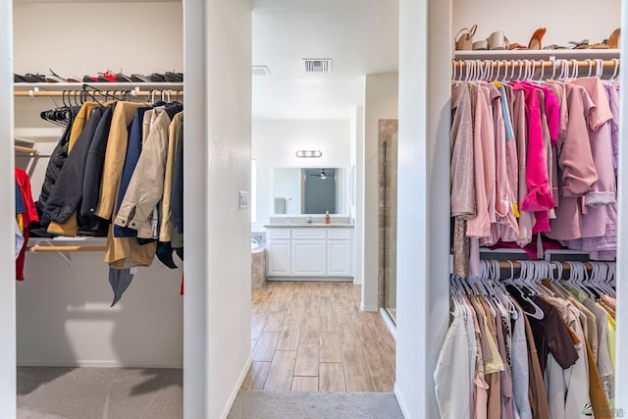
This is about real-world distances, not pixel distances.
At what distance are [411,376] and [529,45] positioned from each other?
1792 millimetres

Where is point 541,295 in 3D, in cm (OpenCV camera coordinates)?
(101, 38, 134)

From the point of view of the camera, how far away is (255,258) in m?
4.30

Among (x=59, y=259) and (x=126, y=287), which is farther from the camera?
(x=59, y=259)

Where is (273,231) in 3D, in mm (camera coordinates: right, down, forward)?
(-638, 338, 4750)

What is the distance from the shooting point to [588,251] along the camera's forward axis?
1.37 meters

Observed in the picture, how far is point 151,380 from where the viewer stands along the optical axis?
82.0 inches

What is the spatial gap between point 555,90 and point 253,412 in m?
2.25

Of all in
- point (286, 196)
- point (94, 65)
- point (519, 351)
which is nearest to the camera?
point (519, 351)

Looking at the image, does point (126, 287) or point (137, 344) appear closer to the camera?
point (126, 287)

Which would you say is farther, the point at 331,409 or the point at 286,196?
the point at 286,196

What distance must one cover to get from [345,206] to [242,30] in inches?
138

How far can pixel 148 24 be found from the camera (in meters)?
2.21

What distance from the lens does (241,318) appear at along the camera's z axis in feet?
6.68

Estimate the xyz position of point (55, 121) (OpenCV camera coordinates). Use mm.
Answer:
(-1640, -560, 1924)

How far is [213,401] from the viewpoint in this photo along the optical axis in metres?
1.50

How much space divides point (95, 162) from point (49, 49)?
1.40 meters

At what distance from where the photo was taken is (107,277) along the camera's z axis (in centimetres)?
223

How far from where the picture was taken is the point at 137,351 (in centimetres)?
222

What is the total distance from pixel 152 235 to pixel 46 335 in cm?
164

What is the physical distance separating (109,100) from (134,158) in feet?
3.37

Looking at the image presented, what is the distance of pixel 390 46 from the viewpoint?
2.80 meters

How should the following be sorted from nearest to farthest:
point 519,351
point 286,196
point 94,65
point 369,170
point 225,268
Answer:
point 519,351
point 225,268
point 94,65
point 369,170
point 286,196
